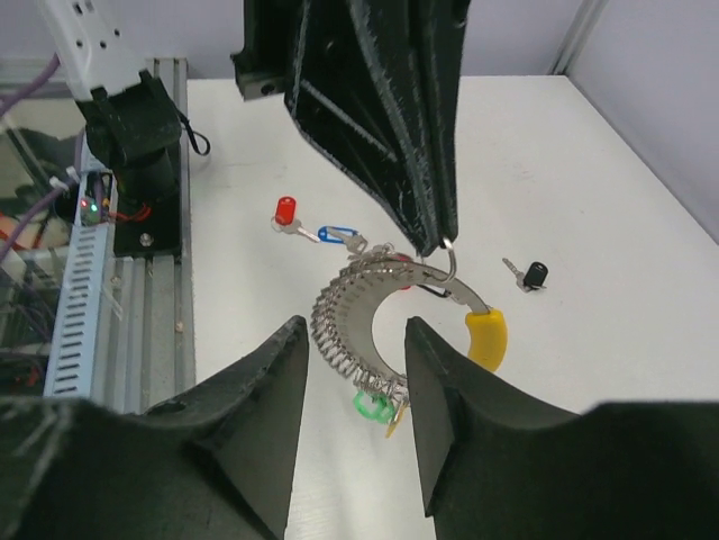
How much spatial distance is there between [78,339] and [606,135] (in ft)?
2.692

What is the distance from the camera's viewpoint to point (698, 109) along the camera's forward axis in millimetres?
643

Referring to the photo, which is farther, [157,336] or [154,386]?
[157,336]

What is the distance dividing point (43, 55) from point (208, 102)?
0.869 feet

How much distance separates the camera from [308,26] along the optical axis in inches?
5.57

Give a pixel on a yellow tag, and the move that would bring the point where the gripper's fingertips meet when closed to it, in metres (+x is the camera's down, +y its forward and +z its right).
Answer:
(485, 339), offset (0.013, 0.053, 0.059)

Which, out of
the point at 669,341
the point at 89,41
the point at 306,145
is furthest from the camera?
the point at 306,145

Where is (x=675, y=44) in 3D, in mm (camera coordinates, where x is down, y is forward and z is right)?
(-351, 666, 484)

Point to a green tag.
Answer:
(370, 403)

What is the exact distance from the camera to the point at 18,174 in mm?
721

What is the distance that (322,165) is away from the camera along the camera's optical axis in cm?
60.2

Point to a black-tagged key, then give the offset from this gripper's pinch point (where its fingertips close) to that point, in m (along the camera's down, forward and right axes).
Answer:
[534,273], offset (-0.016, 0.377, 0.210)

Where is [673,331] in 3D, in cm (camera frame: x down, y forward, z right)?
(6.9, 50.9, 36.8)

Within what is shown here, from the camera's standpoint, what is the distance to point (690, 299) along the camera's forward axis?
1.781 feet

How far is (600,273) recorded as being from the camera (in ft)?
1.801

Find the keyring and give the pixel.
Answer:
[453, 262]

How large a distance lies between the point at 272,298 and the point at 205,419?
1.347ft

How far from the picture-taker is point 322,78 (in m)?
0.159

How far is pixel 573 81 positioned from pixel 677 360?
2.018 ft

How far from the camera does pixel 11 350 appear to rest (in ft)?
2.856

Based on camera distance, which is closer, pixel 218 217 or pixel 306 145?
pixel 218 217
